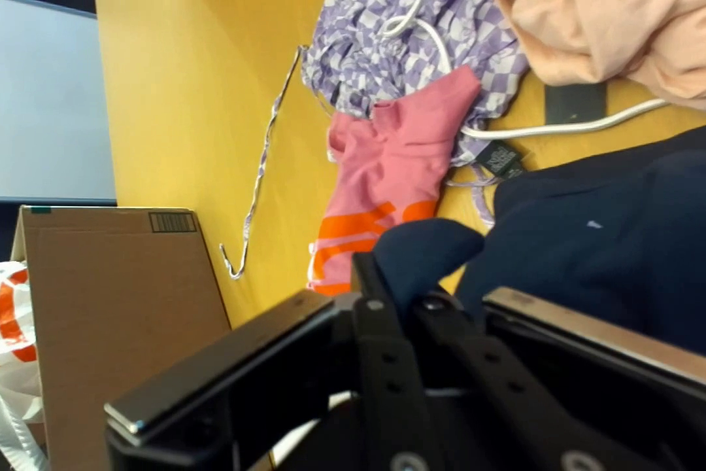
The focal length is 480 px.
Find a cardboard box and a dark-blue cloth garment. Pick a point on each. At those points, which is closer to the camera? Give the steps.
Cardboard box: pixel (124, 288), depth: about 65.4 cm
Dark-blue cloth garment: pixel (601, 237), depth: about 19.9 cm
Comparison: 19.9 < 65.4
Closer: dark-blue cloth garment
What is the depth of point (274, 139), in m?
0.626
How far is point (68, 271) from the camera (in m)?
0.622
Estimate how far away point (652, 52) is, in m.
0.272
